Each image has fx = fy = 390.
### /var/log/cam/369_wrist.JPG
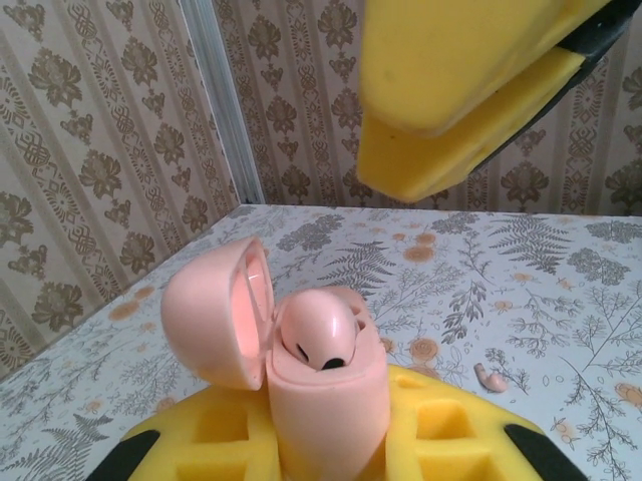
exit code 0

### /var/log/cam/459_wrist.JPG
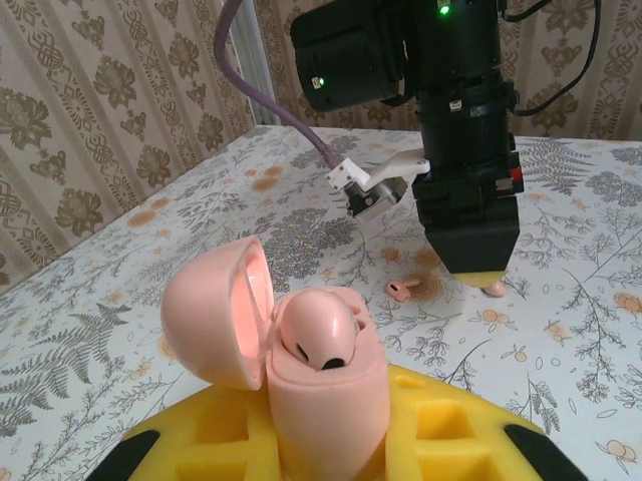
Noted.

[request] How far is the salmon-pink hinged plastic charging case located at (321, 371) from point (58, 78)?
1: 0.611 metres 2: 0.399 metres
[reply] 1: 0.611 metres
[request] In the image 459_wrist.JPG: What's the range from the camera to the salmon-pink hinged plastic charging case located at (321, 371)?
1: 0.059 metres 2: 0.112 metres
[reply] 1: 0.059 metres
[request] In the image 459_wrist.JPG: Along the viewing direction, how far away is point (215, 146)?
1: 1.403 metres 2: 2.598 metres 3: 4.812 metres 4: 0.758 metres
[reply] 4: 0.758 metres
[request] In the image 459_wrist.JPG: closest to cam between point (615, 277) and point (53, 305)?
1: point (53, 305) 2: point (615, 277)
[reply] 2: point (615, 277)
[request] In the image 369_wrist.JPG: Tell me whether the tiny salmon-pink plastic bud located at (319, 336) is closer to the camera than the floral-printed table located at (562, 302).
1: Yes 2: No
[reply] 1: Yes
